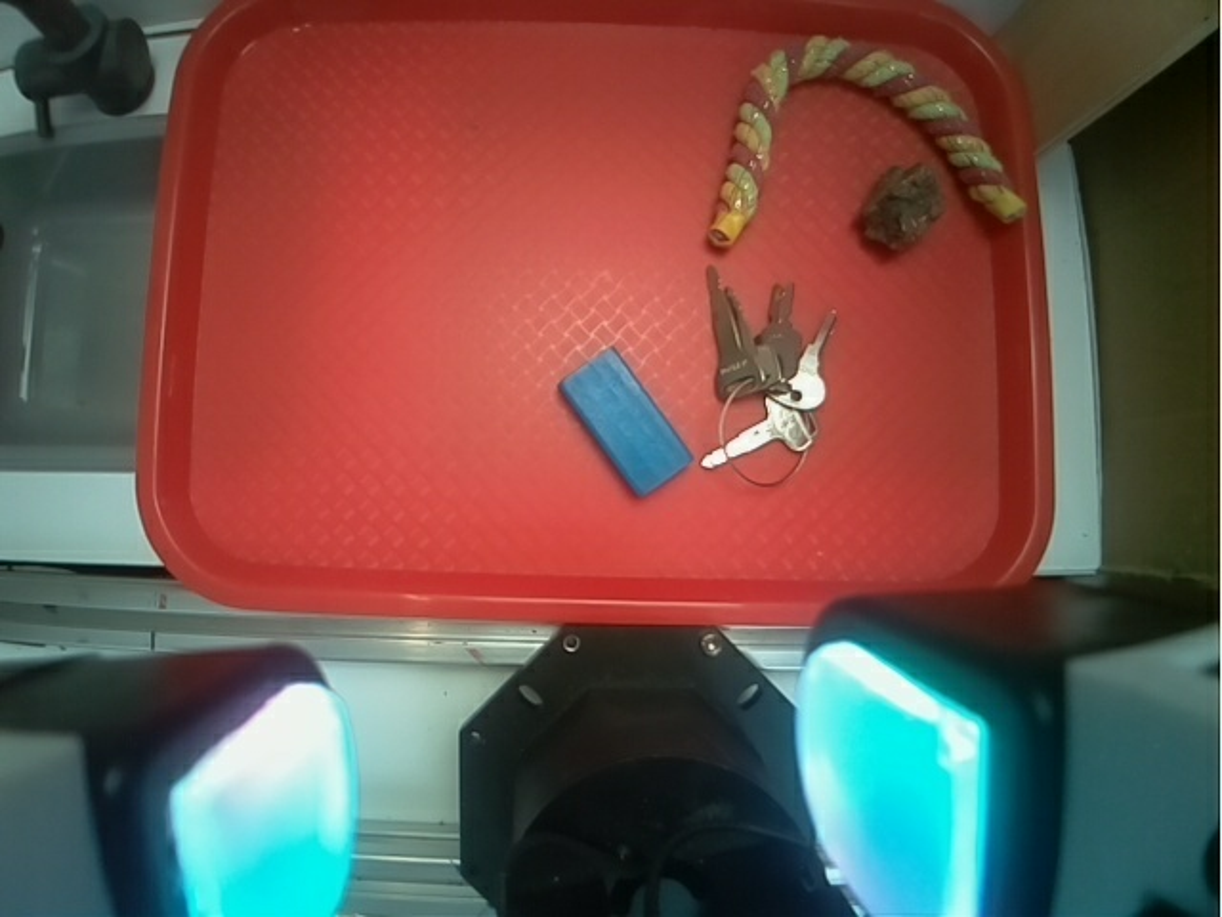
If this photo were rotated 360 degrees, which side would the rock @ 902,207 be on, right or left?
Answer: right
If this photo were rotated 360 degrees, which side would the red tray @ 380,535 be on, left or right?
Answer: left
